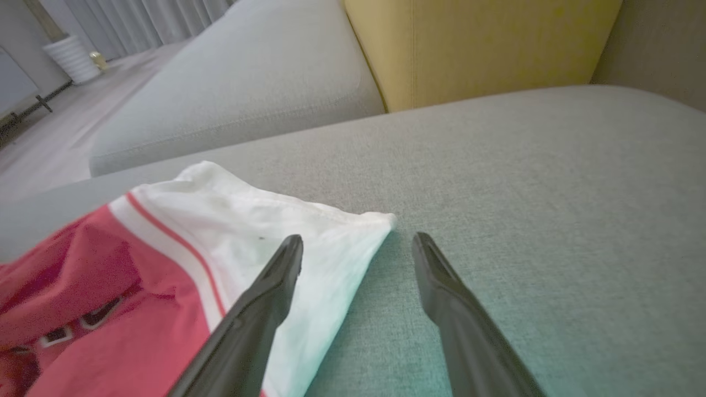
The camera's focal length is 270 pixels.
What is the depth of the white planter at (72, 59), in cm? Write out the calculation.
Real size ≈ 27.3 cm
Edge pixels: (62, 67), (86, 50)
Size in pixels = √((86 - 62)² + (67 - 50)²) = 29 px
Depth = focal length × real size / size in pixels = 270 × 27.3 / 29 = 254.2 cm
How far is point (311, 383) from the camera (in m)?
0.123
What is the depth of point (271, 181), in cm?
23.2
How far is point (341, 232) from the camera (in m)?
0.146
